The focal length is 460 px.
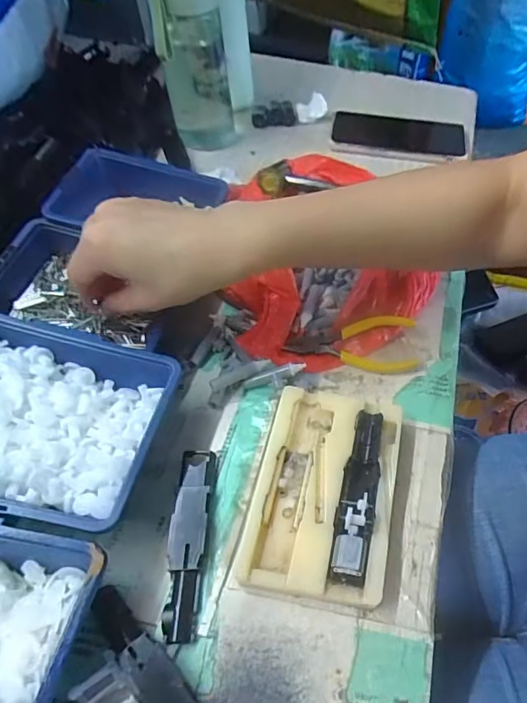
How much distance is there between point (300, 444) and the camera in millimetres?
317

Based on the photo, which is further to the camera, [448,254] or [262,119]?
[262,119]

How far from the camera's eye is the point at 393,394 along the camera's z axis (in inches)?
13.97

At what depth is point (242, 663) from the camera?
0.822 feet

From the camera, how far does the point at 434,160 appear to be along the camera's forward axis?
55.0 centimetres

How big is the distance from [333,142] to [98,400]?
0.404 m

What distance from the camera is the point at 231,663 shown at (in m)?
0.251

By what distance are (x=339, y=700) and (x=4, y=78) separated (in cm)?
58.3

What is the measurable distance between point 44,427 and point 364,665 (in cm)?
24.4

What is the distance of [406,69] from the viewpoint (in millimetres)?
1661

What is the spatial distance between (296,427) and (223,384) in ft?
0.217

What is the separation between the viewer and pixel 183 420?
353 millimetres

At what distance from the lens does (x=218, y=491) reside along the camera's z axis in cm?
31.4

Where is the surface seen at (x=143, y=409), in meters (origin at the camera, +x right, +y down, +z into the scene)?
(-0.077, 0.043, 0.326)

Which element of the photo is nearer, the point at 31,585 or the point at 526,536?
the point at 31,585

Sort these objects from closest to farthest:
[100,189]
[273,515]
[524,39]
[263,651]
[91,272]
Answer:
[263,651]
[273,515]
[91,272]
[100,189]
[524,39]

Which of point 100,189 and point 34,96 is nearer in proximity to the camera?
point 100,189

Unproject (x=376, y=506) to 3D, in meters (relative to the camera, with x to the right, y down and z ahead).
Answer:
(0.073, 0.101, 0.280)

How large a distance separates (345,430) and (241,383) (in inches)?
3.61

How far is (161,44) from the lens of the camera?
492 millimetres

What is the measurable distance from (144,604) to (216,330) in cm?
20.6

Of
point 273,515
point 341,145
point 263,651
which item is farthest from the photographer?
point 341,145

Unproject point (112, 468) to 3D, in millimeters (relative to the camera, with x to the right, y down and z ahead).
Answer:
(-90, 75, 297)
